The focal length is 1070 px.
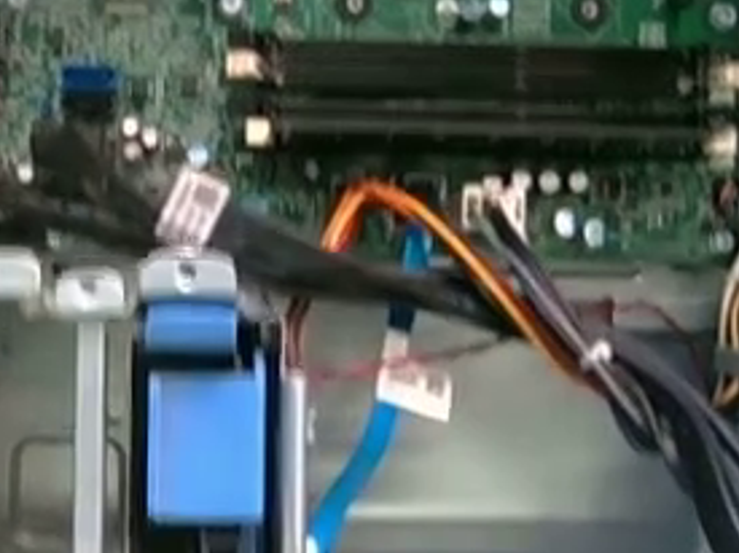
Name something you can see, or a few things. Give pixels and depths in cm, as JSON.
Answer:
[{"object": "disk", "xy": [205, 430], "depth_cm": 19.1}]

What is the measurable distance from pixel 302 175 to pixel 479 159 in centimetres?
5.5

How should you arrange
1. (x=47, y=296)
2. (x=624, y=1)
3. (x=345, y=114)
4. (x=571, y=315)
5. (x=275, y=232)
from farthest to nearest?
1. (x=624, y=1)
2. (x=345, y=114)
3. (x=571, y=315)
4. (x=275, y=232)
5. (x=47, y=296)

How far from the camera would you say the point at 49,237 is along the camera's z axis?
316 millimetres

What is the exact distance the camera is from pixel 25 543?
1.090 ft

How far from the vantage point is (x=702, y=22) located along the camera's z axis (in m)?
0.35

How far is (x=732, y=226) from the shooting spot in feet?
1.15

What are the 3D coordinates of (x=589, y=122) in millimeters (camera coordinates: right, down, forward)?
(67, -47, 336)

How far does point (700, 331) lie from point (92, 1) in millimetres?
221

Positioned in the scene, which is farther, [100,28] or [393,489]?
[393,489]

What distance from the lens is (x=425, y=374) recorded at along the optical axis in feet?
0.98

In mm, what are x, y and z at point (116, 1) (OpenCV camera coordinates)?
(-79, -86, 332)

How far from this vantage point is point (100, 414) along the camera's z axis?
7.53 inches

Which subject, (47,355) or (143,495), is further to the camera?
(47,355)

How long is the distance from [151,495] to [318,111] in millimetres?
163

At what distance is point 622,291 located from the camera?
1.170 feet

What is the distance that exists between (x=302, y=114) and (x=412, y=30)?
0.163 ft

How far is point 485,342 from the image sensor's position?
0.30 meters
